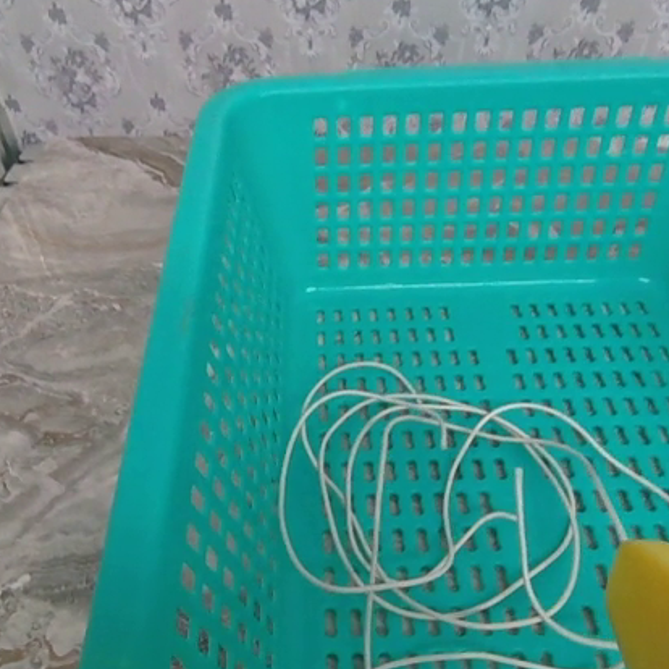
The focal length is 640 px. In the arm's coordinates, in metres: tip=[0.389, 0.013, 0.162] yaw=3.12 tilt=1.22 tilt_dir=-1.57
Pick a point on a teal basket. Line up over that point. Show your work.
Teal basket: pixel (241, 354)
Where the gripper would land: below the image
Error right in the image ≈ -0.021 m
Error up in the image ≈ 0.118 m
Image right, in the arm's axes = (cos(yaw), sin(yaw)) = (cos(3.12), sin(3.12)) = (-1.000, 0.022)
Image up, in the arm's axes = (-sin(yaw), cos(yaw)) = (-0.022, -1.000)
Move = error right * image right + error up * image up = -0.021 * (-1.000, 0.022) + 0.118 * (-0.022, -1.000) = (0.018, -0.118) m
New position = tip + move = (0.389, 0.013) + (0.018, -0.118) = (0.407, -0.105) m
Length of the move = sqrt(0.018^2 + (-0.118)^2) = 0.119 m
Lined up before the move (within 0.02 m)? 0.119 >= 0.02, so no
